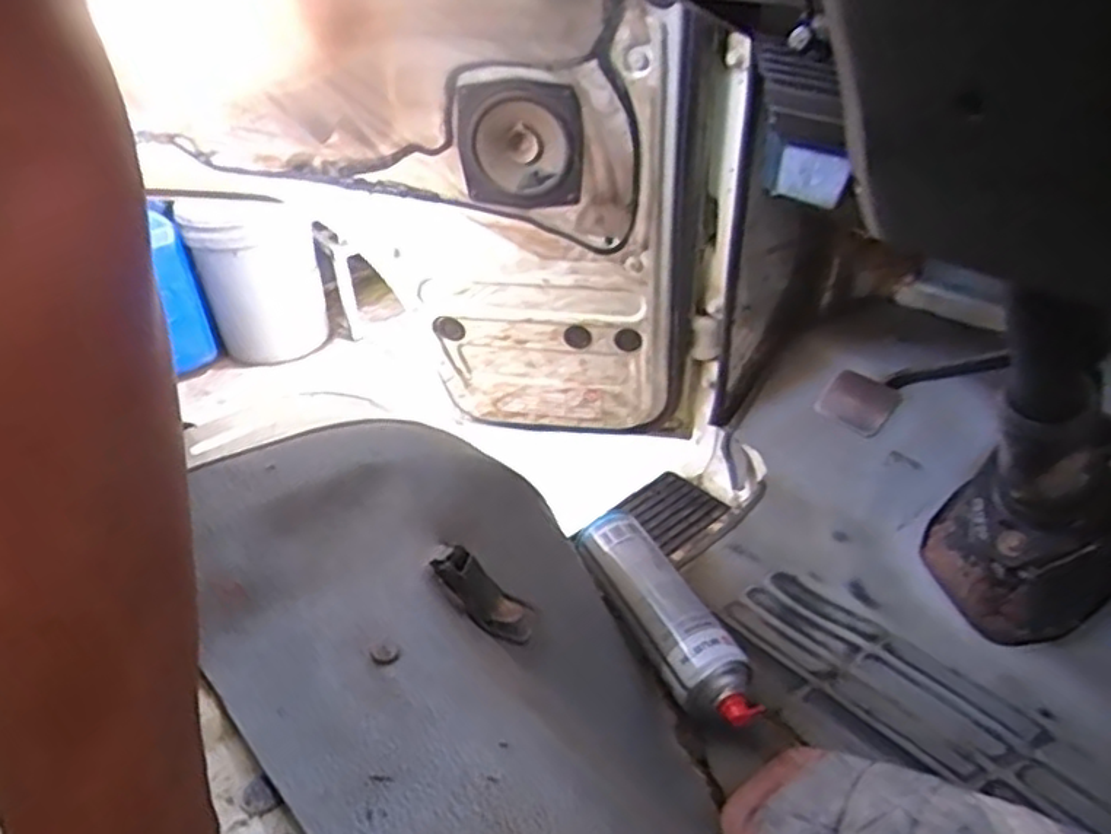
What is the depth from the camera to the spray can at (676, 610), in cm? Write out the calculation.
Edges: (601, 515), (743, 725)
Real size across the view ≈ 21.8 cm
Apparent size = √((743 − 601)² + (725 − 515)²) = 254 px
Focal length ≈ 830 px
Depth = focal length × real size / apparent size = 830 × 21.8 / 254 = 71.2 cm
